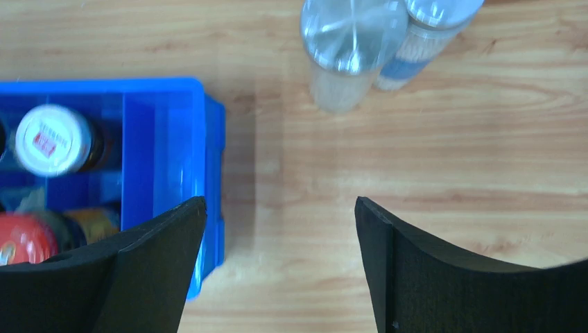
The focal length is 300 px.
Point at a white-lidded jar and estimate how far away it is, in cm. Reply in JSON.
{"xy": [62, 145], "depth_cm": 25.7}
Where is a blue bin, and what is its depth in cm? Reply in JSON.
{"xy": [170, 116], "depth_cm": 35.2}
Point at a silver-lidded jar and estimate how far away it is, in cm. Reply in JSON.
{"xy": [351, 29], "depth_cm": 18.7}
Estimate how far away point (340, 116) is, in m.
0.34
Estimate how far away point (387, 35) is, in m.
0.19
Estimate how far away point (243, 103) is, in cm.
35.0
